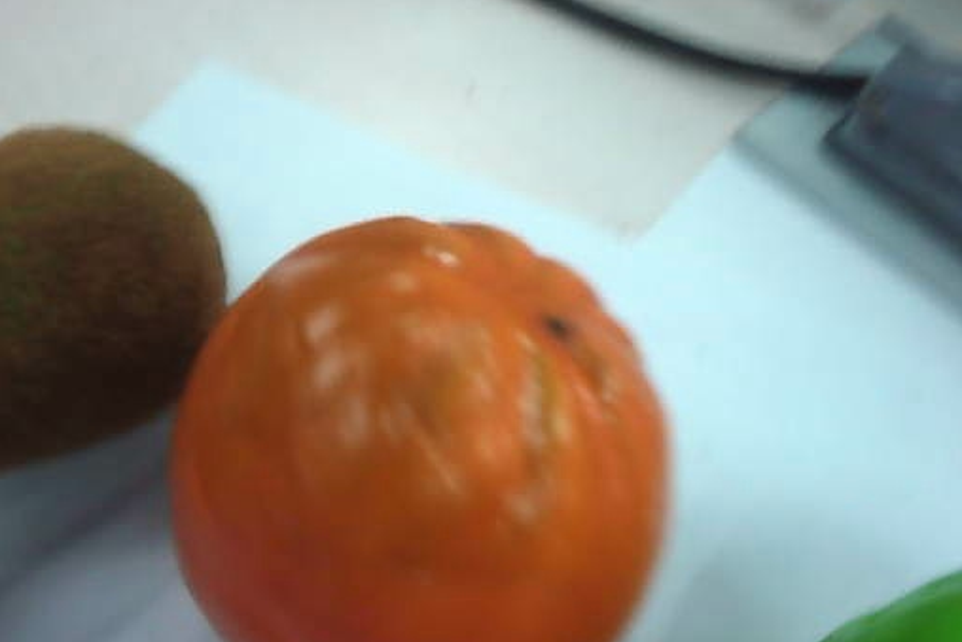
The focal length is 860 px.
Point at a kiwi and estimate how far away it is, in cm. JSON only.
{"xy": [50, 281], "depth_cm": 13.3}
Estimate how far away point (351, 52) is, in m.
0.247
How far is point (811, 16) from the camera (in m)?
0.292
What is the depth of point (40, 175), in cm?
14.2
